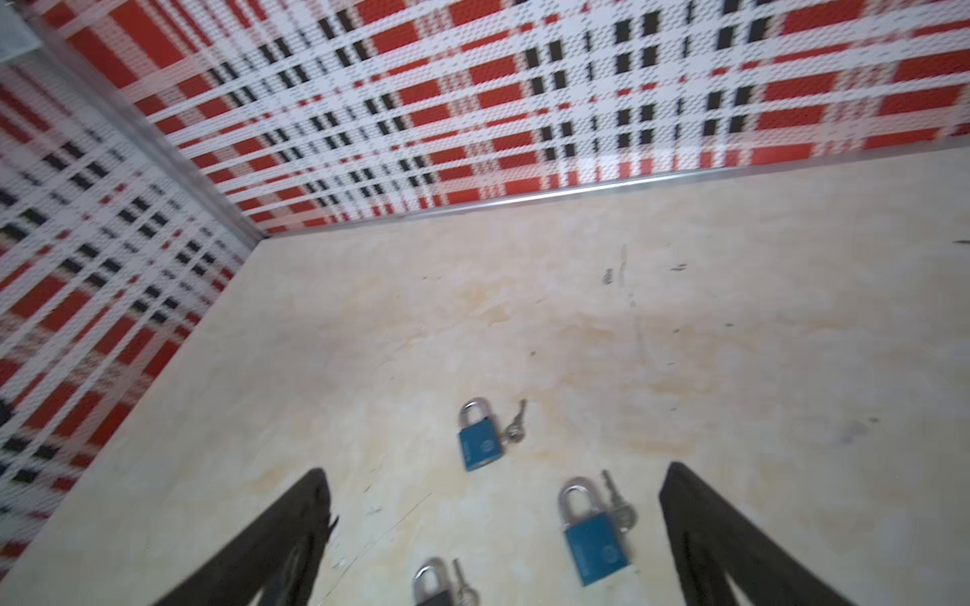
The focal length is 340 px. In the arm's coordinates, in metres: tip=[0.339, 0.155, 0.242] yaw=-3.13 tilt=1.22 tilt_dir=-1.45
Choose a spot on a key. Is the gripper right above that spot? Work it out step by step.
Key: at (624, 514)
Going straight down, the gripper lands at: (576, 573)
Offset right in the image ≈ 0.042 m
Offset up in the image ≈ 0.035 m
Image right, in the arm's axes = (cos(yaw), sin(yaw)) = (cos(-3.13), sin(-3.13)) = (-1.000, -0.012)
Image up, in the arm's axes = (-sin(yaw), cos(yaw)) = (0.012, -1.000)
Move = offset right × image right + offset up × image up = 0.042 × (-1.000, -0.012) + 0.035 × (0.012, -1.000) = (-0.042, -0.036) m
New position = tip + move = (0.339, 0.155) + (-0.042, -0.036) = (0.297, 0.119) m
Length of the move = √((-0.042)² + (-0.036)²) = 0.055 m
Lined up (within 0.02 m)? 0.055 ≥ 0.02, so no
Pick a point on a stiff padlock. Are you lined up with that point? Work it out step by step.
Stiff padlock: at (436, 569)
Going straight down, the gripper lands at: (576, 573)
Offset right in the image ≈ -0.119 m
Offset up in the image ≈ 0.008 m
Image right, in the arm's axes = (cos(yaw), sin(yaw)) = (cos(-3.13), sin(-3.13)) = (-1.000, -0.012)
Image up, in the arm's axes = (-sin(yaw), cos(yaw)) = (0.012, -1.000)
Move = offset right × image right + offset up × image up = -0.119 × (-1.000, -0.012) + 0.008 × (0.012, -1.000) = (0.119, -0.007) m
New position = tip + move = (0.339, 0.155) + (0.119, -0.007) = (0.458, 0.148) m
Length of the move = √(0.119² + (-0.007)²) = 0.119 m
Lined up (within 0.02 m)? 0.119 ≥ 0.02, so no
